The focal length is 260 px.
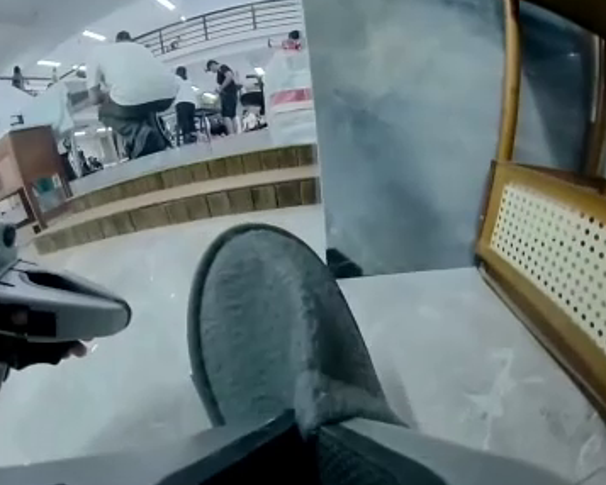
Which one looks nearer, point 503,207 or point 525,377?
point 525,377

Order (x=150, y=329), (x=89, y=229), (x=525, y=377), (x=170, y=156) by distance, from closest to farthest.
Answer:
1. (x=525, y=377)
2. (x=150, y=329)
3. (x=89, y=229)
4. (x=170, y=156)

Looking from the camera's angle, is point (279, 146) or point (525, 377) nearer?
point (525, 377)

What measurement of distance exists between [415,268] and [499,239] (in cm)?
15.2

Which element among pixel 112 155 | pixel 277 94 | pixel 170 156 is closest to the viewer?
pixel 277 94

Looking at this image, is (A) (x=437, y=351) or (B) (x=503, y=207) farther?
(B) (x=503, y=207)

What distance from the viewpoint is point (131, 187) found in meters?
1.215

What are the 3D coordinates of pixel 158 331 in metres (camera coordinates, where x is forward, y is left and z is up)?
(0.361, 0.236, -0.139)

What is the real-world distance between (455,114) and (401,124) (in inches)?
3.41

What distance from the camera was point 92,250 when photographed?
83.8cm

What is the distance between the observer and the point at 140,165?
1.507 meters

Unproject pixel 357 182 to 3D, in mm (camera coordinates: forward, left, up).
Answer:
(378, -81, 91)

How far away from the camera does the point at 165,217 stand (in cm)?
93.4

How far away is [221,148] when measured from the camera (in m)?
1.415

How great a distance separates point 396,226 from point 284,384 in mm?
354

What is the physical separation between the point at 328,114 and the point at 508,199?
277 mm

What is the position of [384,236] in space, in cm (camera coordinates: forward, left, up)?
(41.2, -13.5, 1.2)

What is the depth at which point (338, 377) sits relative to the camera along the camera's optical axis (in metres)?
0.099

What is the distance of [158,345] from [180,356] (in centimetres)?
5.6

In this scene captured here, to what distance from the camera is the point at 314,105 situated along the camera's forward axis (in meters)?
0.336

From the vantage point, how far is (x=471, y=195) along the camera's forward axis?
377 millimetres

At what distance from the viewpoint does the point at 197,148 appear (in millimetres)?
1496

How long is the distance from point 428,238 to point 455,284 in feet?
0.301
